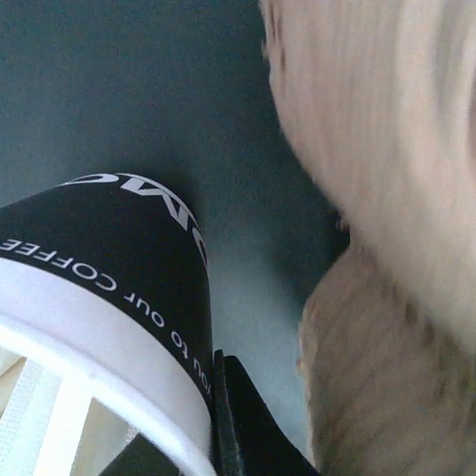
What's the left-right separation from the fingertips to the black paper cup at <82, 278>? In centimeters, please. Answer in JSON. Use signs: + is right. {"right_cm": -2.1}
